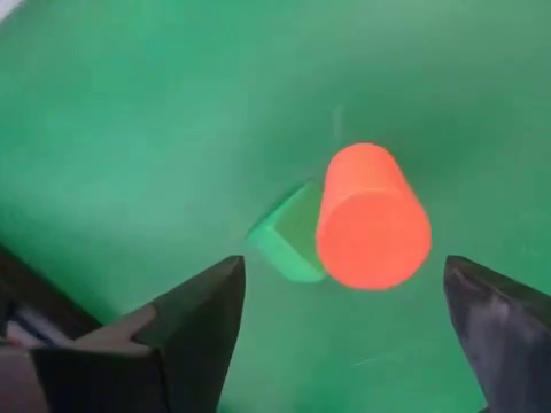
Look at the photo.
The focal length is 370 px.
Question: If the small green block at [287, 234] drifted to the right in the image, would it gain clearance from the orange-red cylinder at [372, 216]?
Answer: No.

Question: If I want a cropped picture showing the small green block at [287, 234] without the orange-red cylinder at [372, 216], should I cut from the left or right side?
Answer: Right.

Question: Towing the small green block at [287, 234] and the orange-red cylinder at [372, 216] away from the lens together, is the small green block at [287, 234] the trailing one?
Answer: No.

